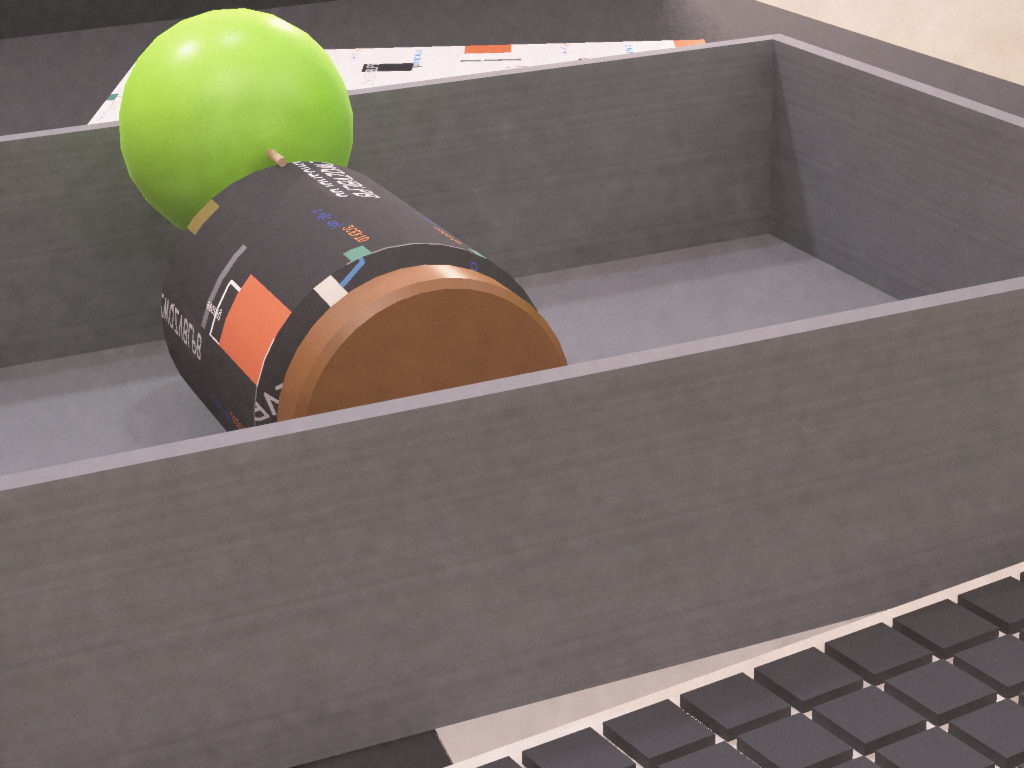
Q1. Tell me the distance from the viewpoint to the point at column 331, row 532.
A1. 40.3 cm

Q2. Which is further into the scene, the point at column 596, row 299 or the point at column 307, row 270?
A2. the point at column 596, row 299

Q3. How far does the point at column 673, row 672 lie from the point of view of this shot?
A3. 45.0 cm

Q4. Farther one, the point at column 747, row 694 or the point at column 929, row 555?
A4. the point at column 929, row 555

